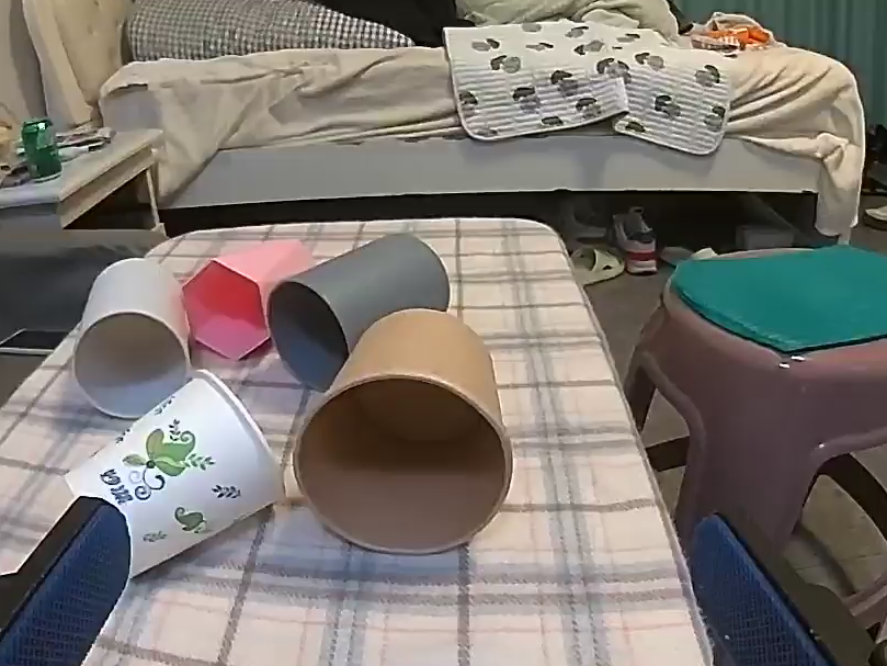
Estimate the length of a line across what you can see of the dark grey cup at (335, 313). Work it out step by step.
True span ≈ 11.6 cm
Opposite edges: (277, 353), (431, 249)
Span in pixels = √((431 - 277)² + (353 - 249)²) = 186 px
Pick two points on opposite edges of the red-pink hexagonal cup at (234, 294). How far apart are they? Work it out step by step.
True span ≈ 8.3 cm
Opposite edges: (205, 348), (265, 241)
Span in pixels = √((265 - 205)² + (348 - 241)²) = 123 px
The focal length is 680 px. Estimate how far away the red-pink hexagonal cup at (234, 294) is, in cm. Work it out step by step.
Depth = focal length · true span / span in pixels = 680 · 8.3 / 123 = 45.9 cm
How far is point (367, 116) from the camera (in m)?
1.532
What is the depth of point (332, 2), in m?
1.639
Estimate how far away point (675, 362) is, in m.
0.584
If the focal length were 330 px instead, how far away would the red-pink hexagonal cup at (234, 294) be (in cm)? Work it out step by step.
Depth = focal length · true span / span in pixels = 330 · 8.3 / 123 = 22.3 cm
